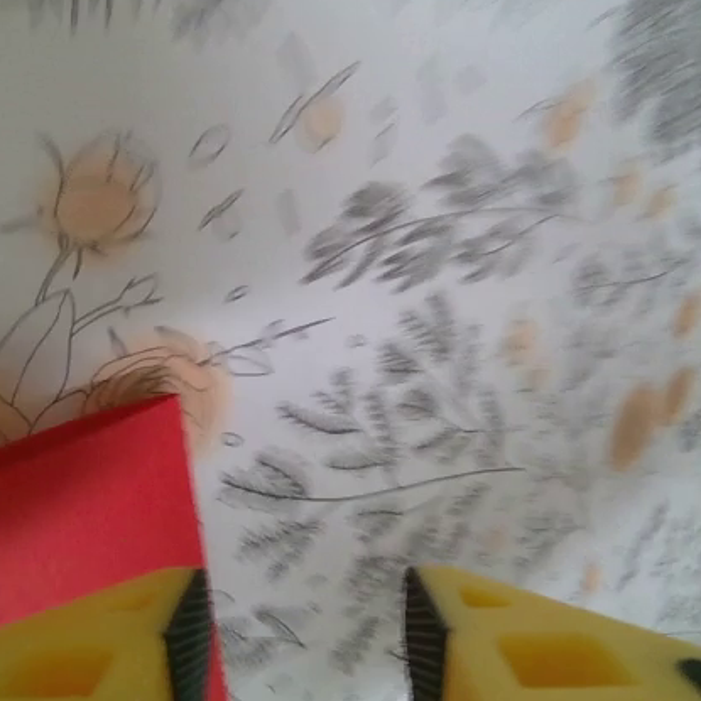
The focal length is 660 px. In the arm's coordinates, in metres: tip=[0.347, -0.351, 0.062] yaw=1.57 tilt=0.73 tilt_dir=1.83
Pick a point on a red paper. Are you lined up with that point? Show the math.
Red paper: pixel (76, 509)
Spot straight below the gripper: (164, 495)
Offset right in the picture ~ -0.017 m
Offset up in the picture ~ 0.004 m
Picture right, in the arm's axes = (cos(yaw), sin(yaw)) = (cos(1.57), sin(1.57)) = (0.001, 1.000)
Picture up, in the arm's axes = (-sin(yaw), cos(yaw)) = (-1.000, 0.001)
Move = offset right * picture right + offset up * picture up = -0.017 * (0.001, 1.000) + 0.004 * (-1.000, 0.001) = (-0.004, -0.017) m
New position = tip + move = (0.347, -0.351) + (-0.004, -0.017) = (0.343, -0.368) m
Distance to move = sqrt((-0.004)**2 + (-0.017)**2) = 0.017 m
Lined up (within 0.02 m)? 0.017 < 0.02, so yes
